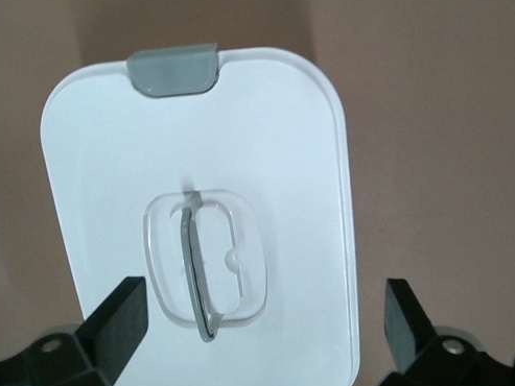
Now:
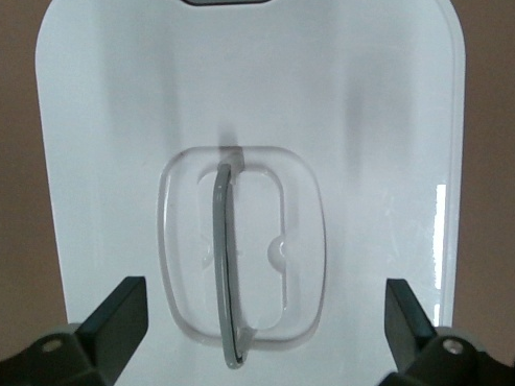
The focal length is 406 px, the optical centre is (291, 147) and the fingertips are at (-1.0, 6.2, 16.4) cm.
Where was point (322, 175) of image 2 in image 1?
[256, 206]
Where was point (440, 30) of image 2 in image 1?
[324, 106]
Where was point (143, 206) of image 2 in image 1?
[133, 236]
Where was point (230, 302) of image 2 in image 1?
[199, 297]
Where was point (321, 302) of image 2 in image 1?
[266, 290]
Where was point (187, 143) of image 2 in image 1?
[159, 191]
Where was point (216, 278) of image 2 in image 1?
[188, 282]
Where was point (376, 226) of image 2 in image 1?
[297, 237]
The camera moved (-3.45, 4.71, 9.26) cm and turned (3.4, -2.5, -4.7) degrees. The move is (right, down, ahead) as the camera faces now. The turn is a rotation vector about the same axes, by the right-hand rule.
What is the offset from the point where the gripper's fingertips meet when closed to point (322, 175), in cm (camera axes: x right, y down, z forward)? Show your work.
In image 1: (256, 206)
Lens distortion: small
Without the rotation = (256, 206) rotated by (-3.4, 2.5, 4.7) degrees = (268, 228)
Shift in x = 268 - 322 = -54 px
Pixels from centre = 268 - 291 = -23 px
Depth = (focal length · move right - pixels from centre · move ahead) / shift = (406 · (-3.45) - (-23) · 9.26) / (-54) = (-1400.7 - (-212.98)) / (-54) = -1187.72 / (-54) = 22.0 cm
Right of the camera = (x - centre x) · depth / focal length = (322 - 291) · 22.0 / 406 = 1.7 cm
Down from the camera = (y - centre y) · depth / focal length = (175 - 147) · 22.0 / 406 = 1.5 cm
From the fingertips = (right, down, depth) - fingertips = (1.7, 1.5, 22.0) - (-1.0, 6.2, 16.4) = (2.7, -4.7, 5.6) cm
Between the fingers? no
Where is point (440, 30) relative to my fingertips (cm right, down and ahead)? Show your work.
In image 1: (324, 106)
Lens distortion: small
Without the rotation = (324, 106) rotated by (-3.4, 2.5, 4.7) degrees = (344, 134)
Shift in y = 134 - 30 = 104 px
Pixels from centre = 134 - 147 = -13 px
Depth = (focal length · move down - pixels from centre · move ahead) / shift = (406 · 4.71 - (-13) · 9.26) / 104 = (1912.26 - (-120.38)) / 104 = 2032.64 / 104 = 19.5 cm
Right of the camera = (x - centre x) · depth / focal length = (440 - 291) · 19.5 / 406 = 7.2 cm
Down from the camera = (y - centre y) · depth / focal length = (30 - 147) · 19.5 / 406 = -5.6 cm
From the fingertips = (right, down, depth) - fingertips = (7.2, -5.6, 19.5) - (-1.0, 6.2, 16.4) = (8.2, -11.8, 3.1) cm
Between the fingers? no
